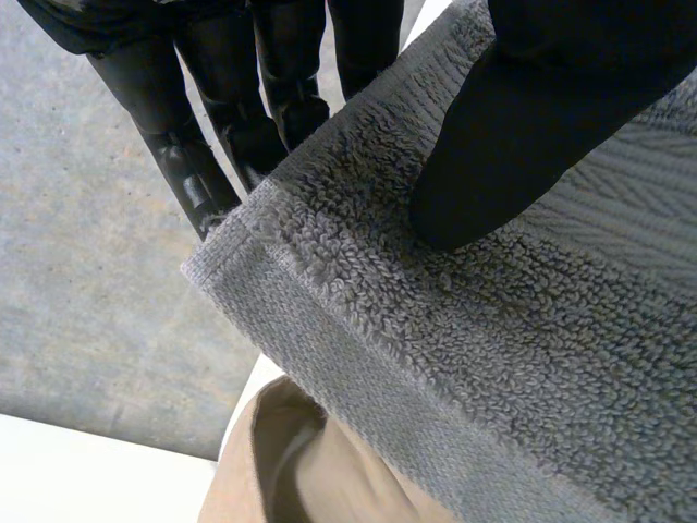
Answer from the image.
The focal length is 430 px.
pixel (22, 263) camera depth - 19 in
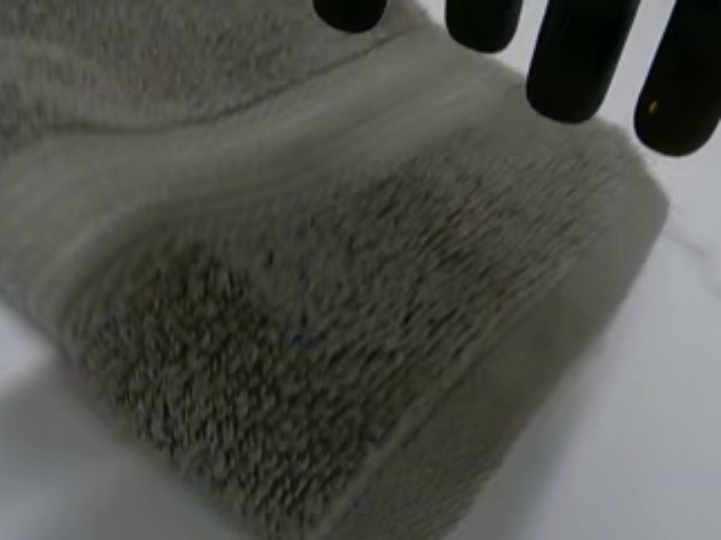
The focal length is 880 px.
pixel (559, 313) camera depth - 9 in
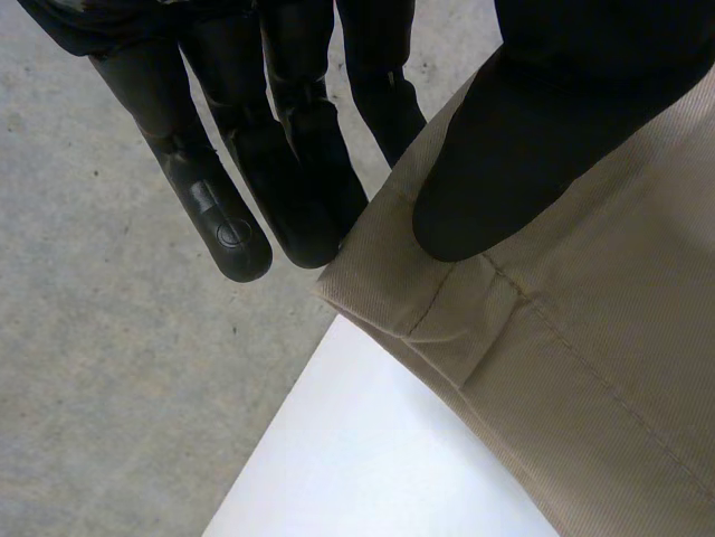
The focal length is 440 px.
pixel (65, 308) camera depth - 19 in
